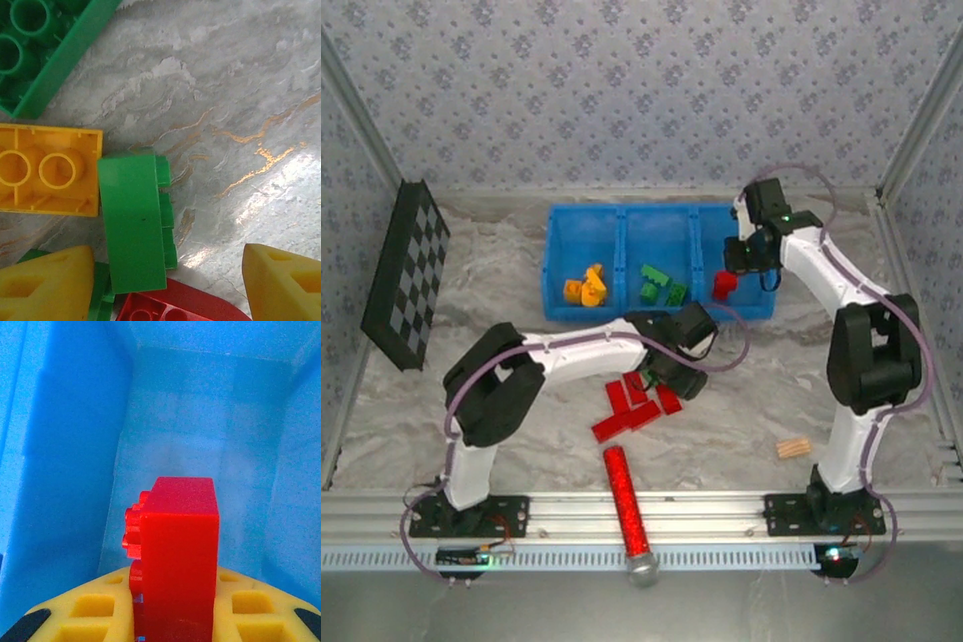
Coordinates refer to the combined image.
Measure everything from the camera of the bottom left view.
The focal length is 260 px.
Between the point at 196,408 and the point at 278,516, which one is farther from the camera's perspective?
the point at 196,408

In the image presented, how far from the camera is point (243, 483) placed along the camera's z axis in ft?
0.658

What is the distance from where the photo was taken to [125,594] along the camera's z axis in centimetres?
7.1

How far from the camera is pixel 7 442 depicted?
11.0cm

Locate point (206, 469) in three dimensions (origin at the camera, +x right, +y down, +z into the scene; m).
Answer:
(0.036, -0.009, 0.205)

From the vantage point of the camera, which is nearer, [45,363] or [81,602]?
[81,602]

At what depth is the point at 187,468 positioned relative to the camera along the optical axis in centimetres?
20.7

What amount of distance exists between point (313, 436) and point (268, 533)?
80 millimetres

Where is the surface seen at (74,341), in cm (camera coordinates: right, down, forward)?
(-4.2, -6.9, 12.9)

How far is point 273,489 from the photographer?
0.194 meters

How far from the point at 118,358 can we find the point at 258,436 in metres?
0.118

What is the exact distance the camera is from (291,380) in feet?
0.639

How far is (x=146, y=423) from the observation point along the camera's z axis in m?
0.213

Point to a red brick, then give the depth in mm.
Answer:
(179, 541), 63 mm

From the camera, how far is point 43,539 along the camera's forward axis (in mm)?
131

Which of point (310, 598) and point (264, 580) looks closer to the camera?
point (310, 598)

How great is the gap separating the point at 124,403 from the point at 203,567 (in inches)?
6.79

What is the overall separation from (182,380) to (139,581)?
17.7cm
